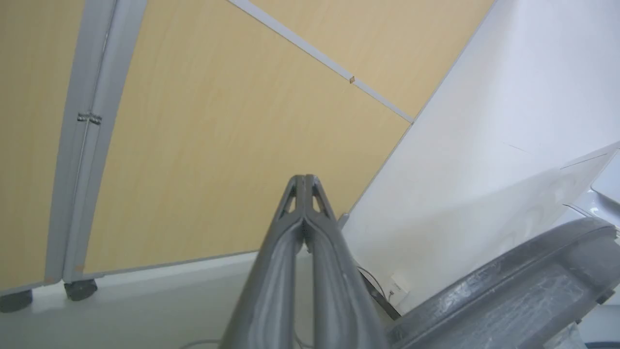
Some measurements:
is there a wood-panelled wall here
yes
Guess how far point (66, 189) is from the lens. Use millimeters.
approximately 422 millimetres
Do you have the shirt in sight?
no
